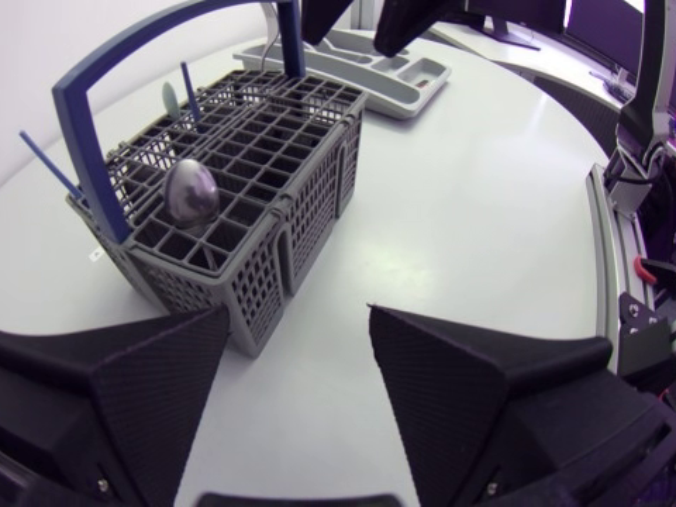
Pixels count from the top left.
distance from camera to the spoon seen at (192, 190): 14.0 cm.
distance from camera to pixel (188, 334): 7.2 cm.
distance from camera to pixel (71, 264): 25.8 cm.
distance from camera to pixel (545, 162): 42.9 cm.
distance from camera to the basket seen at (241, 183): 17.3 cm.
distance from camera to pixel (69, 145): 9.6 cm.
